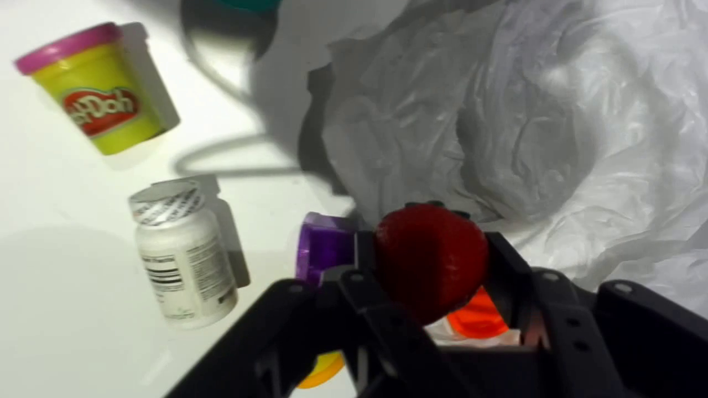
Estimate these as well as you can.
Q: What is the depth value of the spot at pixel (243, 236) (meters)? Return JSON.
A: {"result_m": 0.281}
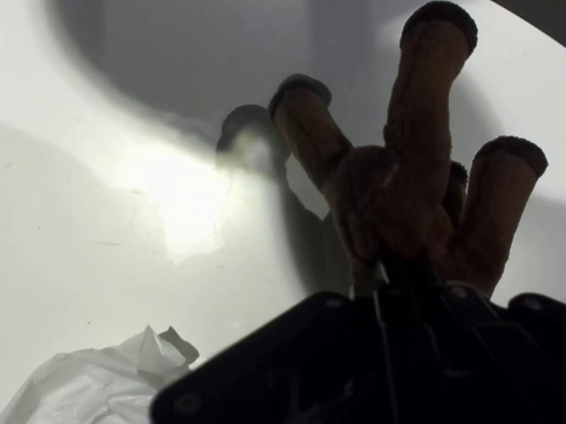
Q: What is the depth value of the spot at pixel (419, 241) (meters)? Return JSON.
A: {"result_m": 0.150}
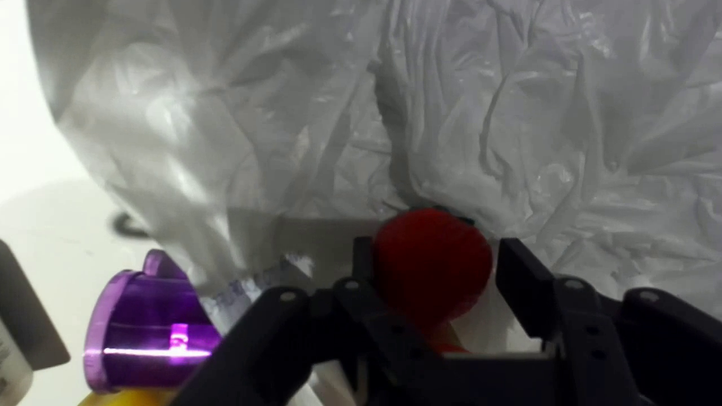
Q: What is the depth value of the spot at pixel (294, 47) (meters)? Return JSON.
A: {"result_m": 0.139}
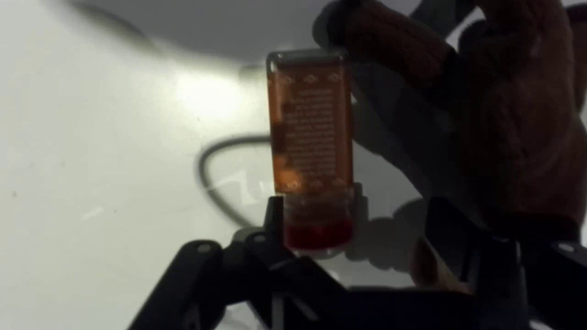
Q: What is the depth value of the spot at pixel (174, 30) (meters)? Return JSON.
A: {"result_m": 0.205}
